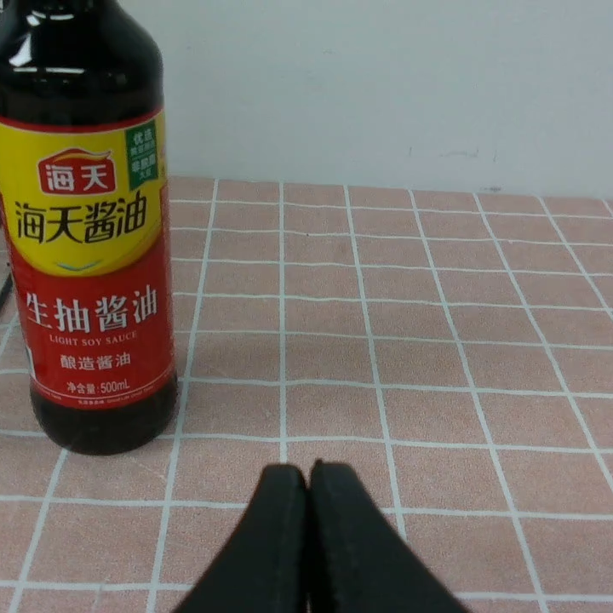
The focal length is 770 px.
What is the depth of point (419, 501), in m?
0.32
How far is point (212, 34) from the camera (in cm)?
50.7
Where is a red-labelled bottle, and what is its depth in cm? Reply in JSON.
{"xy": [68, 58], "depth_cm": 22.0}
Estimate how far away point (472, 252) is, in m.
0.51
